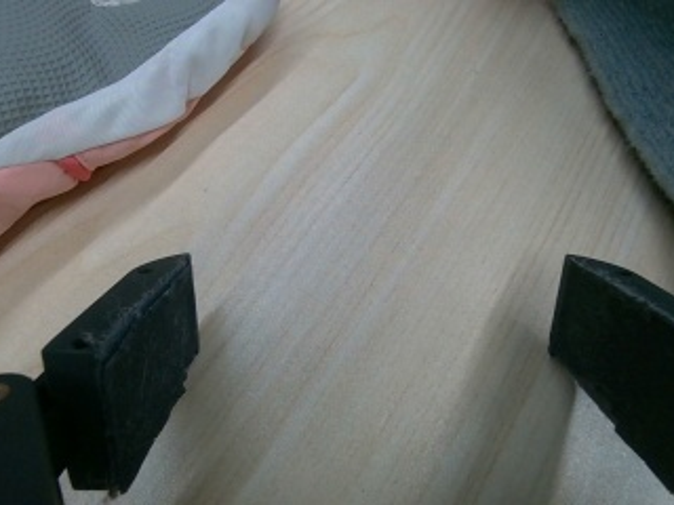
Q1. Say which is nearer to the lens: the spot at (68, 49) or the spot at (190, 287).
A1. the spot at (190, 287)

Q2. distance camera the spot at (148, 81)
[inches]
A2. 4.5 inches

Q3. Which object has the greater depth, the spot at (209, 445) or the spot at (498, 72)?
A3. the spot at (498, 72)

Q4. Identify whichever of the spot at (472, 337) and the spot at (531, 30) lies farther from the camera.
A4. the spot at (531, 30)

